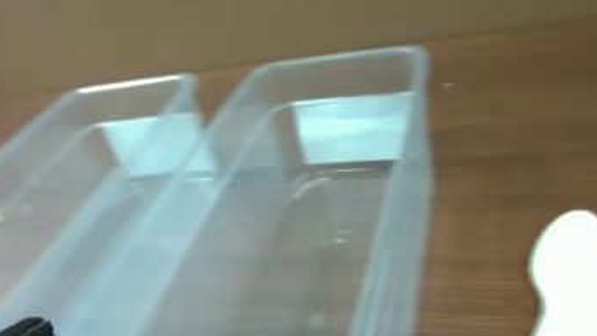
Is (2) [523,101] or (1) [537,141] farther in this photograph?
(2) [523,101]

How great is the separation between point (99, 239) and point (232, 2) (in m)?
0.314

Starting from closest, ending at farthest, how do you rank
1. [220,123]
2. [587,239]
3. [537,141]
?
1. [587,239]
2. [537,141]
3. [220,123]

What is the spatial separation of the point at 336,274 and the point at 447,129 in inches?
6.75

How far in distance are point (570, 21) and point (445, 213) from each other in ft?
0.999

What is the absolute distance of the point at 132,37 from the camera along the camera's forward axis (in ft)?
2.325

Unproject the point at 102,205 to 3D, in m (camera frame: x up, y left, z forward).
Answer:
(-0.032, 0.169, 0.500)

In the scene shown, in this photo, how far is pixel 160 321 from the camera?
37.1 centimetres

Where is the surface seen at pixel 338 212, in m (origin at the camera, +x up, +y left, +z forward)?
(-0.032, -0.030, 0.408)

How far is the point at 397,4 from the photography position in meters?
0.588

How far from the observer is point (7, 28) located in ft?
2.477

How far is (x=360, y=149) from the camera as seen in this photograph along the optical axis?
1.410 ft

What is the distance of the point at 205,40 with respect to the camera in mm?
683

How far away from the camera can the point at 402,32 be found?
607 mm

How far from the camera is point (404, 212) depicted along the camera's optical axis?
1.213 feet

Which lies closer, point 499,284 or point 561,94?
point 499,284

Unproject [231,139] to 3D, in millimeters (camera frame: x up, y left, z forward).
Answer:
(23, 53, 456)

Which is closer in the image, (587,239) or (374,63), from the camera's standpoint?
(587,239)

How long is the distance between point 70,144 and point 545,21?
0.468 meters

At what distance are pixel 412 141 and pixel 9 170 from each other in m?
0.292

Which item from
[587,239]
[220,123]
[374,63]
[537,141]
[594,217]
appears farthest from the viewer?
[220,123]

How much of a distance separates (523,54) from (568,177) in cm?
19.2

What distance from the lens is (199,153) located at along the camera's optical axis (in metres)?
0.476
